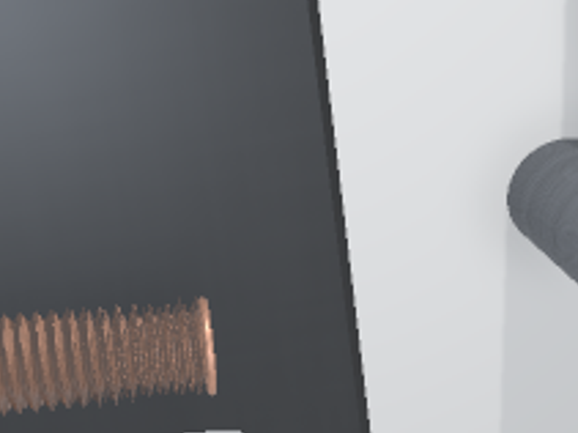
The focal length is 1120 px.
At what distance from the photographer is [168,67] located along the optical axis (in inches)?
6.88

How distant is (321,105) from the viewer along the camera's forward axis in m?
0.181

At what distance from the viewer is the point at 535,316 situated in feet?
3.185

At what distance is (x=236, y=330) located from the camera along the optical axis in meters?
0.190

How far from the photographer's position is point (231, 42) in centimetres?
17.5

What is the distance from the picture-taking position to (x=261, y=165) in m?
0.182

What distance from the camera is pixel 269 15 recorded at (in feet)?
0.574
